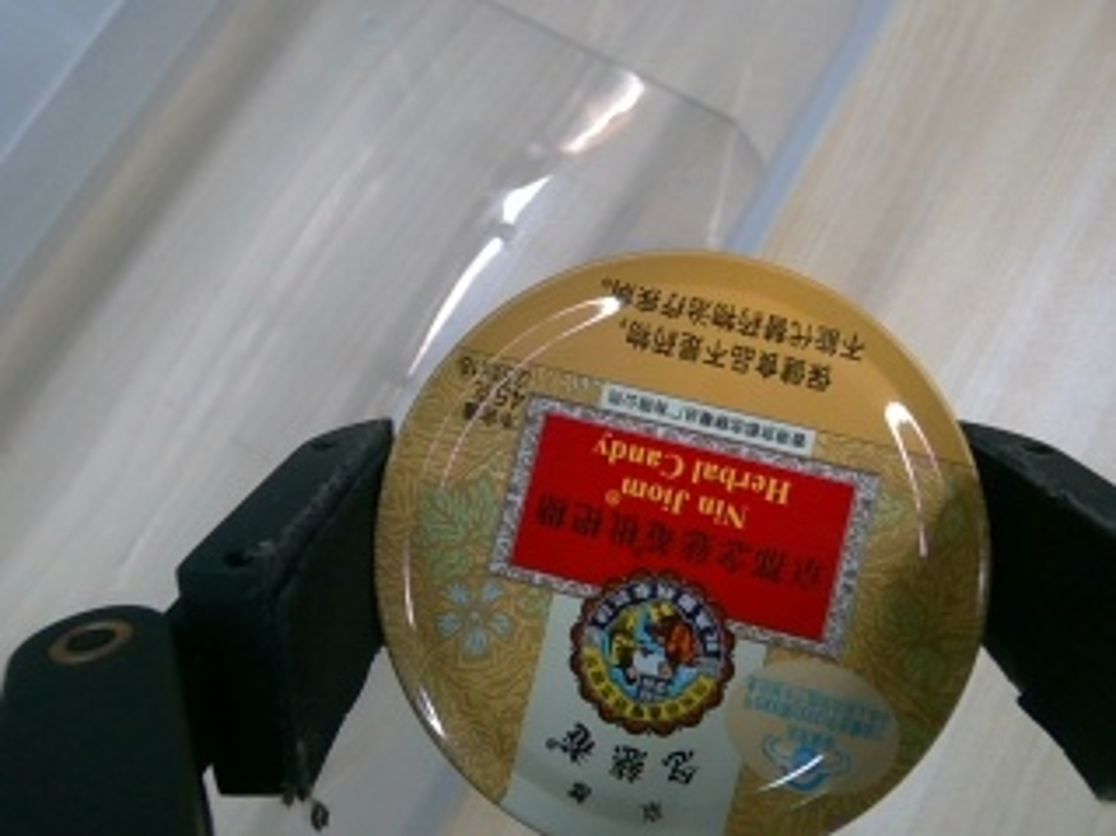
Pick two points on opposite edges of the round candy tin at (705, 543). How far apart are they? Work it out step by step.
Physical size ≈ 6.5 cm
Edges: (379, 543), (984, 543)
Apparent size = 984 − 379 = 605 px
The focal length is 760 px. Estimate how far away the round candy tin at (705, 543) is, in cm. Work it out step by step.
Depth = focal length × physical size / apparent size = 760 × 6.5 / 605 = 8.2 cm
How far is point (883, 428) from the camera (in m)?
0.08
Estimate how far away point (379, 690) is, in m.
0.22
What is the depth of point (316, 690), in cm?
7.3
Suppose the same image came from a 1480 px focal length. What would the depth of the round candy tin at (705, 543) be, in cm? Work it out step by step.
Depth = focal length × physical size / apparent size = 1480 × 6.5 / 605 = 15.9 cm
